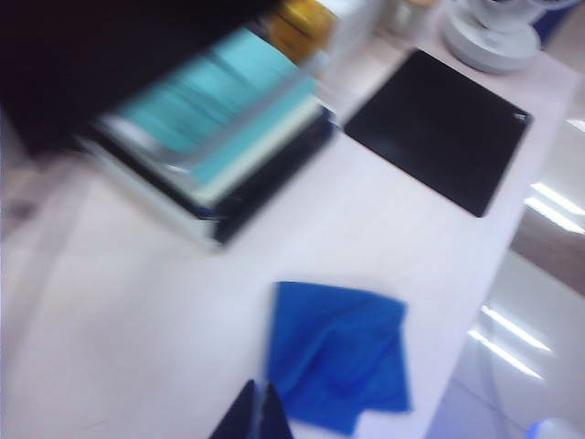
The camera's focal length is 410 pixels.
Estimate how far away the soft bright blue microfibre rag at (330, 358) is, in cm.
49.9
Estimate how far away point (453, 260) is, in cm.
60.6
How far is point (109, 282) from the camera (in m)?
0.493
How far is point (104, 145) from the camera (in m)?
0.525
